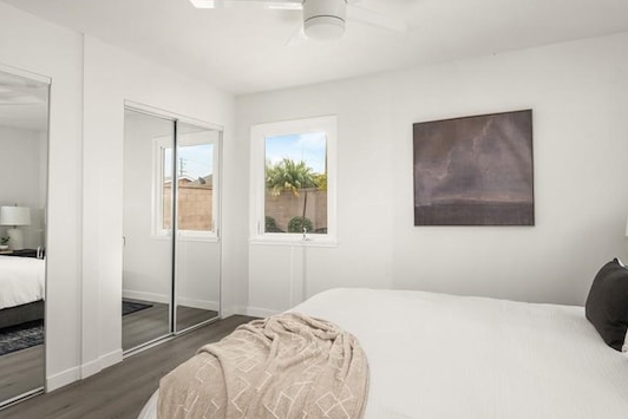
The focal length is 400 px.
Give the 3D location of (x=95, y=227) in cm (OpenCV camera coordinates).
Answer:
(-169, 14, 308)

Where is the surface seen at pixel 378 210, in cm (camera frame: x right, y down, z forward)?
(62, 1, 390)

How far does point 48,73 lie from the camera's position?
2.77 meters

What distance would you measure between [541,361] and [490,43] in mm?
2540

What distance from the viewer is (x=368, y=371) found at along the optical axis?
1.55 meters

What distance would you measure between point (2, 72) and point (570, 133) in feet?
13.4

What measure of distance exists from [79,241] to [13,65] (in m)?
1.26

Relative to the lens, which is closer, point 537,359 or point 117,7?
point 537,359

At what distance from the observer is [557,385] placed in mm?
1425

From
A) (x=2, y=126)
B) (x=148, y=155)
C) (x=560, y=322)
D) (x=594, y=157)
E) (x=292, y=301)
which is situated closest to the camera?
(x=560, y=322)

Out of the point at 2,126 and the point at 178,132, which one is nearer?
the point at 2,126

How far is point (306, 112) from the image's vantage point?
14.0ft

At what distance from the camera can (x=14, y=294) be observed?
8.76 ft

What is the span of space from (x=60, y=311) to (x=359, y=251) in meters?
2.54

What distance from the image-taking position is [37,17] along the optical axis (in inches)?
107

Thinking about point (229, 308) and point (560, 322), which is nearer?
point (560, 322)

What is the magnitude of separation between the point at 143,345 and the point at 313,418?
280 centimetres

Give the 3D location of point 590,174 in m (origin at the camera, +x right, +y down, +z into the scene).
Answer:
(2.13, -0.27, 3.11)

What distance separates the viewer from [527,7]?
8.68ft

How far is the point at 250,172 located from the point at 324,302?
91.1 inches

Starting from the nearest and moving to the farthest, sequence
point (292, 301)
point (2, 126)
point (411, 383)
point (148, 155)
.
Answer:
point (411, 383)
point (2, 126)
point (148, 155)
point (292, 301)

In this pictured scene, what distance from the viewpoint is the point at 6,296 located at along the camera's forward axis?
2.63m

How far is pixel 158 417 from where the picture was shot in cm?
144
